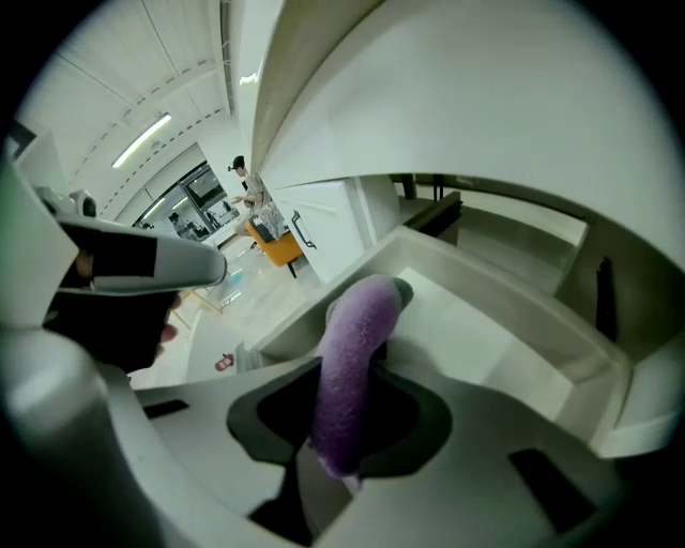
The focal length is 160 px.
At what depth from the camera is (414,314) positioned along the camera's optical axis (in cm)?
17.0

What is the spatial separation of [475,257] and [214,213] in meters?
5.005

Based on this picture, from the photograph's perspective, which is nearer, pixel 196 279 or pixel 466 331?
pixel 196 279

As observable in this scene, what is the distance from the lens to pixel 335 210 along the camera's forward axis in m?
0.199

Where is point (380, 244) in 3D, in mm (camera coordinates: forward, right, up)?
(174, 40, 34)

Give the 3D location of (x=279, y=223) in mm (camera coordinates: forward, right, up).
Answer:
(973, -411, 337)

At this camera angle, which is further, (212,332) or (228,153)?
(228,153)

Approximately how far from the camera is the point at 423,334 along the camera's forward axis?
0.153 metres

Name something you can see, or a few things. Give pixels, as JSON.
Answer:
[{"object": "open white drawer", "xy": [503, 320]}]

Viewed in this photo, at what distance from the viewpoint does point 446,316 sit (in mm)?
151

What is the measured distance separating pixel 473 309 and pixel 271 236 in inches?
43.07

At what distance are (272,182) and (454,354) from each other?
22.61 inches

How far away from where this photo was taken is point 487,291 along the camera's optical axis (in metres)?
0.115

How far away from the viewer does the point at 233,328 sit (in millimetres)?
1145

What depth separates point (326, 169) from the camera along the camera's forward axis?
6.02 inches

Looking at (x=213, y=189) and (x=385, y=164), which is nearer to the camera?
(x=385, y=164)

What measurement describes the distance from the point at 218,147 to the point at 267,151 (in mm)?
4308

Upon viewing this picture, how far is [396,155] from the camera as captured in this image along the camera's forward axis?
3.14 inches
